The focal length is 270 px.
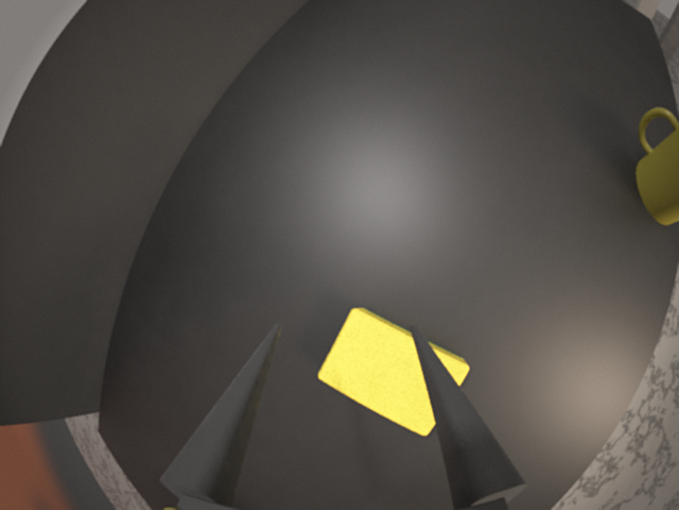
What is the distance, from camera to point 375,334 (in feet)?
0.716

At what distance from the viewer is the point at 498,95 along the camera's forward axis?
248 mm

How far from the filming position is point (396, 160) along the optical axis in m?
0.274

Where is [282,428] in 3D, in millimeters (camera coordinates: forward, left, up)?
(263, 65, -198)

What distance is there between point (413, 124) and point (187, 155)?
1.170ft

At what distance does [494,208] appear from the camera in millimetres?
235

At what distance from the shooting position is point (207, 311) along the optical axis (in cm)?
31.8

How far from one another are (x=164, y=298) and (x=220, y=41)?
0.468 m

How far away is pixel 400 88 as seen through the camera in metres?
0.287

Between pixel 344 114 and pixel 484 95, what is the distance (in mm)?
175

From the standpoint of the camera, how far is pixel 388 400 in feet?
0.672

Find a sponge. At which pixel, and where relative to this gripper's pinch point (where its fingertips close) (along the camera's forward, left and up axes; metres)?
(384, 369), offset (0.052, -0.034, -0.051)

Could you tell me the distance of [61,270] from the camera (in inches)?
12.06

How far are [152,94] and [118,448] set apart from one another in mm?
748

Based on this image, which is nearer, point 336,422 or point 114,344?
point 336,422

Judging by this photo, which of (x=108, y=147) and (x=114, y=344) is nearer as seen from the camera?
(x=108, y=147)

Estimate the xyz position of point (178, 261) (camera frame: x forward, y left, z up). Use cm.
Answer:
(35.0, 23.4, -1.0)

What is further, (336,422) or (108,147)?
(108,147)
